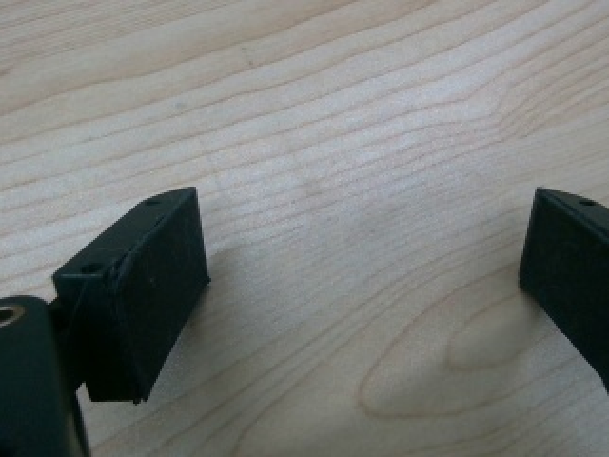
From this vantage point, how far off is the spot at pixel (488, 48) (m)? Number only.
0.128
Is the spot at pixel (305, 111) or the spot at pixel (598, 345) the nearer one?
spot at pixel (598, 345)
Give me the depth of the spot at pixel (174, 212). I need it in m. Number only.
0.078
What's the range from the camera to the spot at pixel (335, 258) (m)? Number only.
0.103
